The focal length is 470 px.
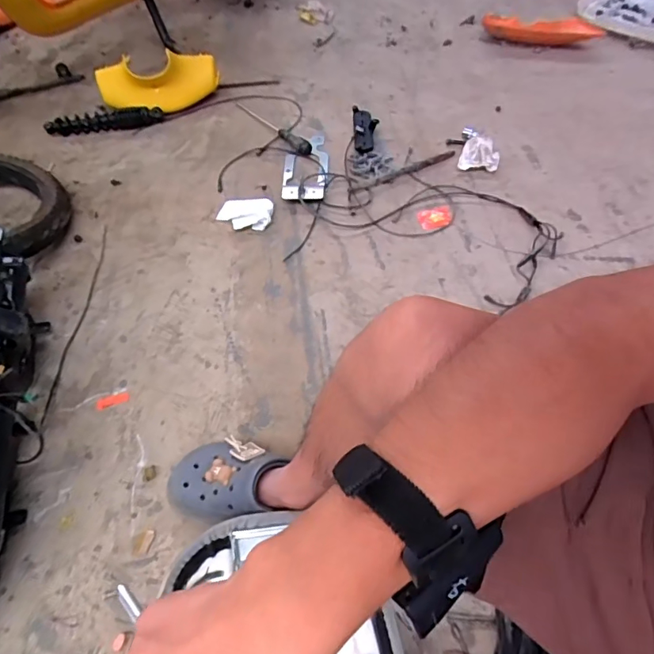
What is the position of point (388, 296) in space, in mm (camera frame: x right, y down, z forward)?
(115, -57, 882)

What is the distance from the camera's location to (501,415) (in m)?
0.21

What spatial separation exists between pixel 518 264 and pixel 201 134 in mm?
818

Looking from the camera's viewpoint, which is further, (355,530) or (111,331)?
(111,331)

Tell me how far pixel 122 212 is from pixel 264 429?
2.018 ft

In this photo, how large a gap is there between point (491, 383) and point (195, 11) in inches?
69.85

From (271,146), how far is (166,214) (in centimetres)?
30.5

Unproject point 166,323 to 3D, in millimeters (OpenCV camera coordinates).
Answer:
(-291, -6, 855)

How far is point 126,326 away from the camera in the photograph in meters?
0.85

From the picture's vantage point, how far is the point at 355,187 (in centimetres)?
104.8

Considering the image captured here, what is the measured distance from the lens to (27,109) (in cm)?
125.3

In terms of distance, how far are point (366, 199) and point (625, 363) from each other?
86.5 centimetres

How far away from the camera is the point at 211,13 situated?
1.55 meters

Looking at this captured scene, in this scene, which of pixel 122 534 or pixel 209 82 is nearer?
pixel 122 534

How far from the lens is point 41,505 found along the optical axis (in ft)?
2.24

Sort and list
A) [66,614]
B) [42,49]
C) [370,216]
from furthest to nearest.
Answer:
[42,49] → [370,216] → [66,614]

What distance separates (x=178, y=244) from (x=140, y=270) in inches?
3.62

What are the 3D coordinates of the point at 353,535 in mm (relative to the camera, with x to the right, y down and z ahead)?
(12, 90, 204)

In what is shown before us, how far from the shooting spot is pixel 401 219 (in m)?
1.00

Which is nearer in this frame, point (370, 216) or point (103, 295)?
point (103, 295)

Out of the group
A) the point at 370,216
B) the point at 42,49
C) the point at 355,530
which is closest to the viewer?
the point at 355,530

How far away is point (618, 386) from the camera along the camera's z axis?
22.0 centimetres

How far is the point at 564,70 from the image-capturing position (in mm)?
1411
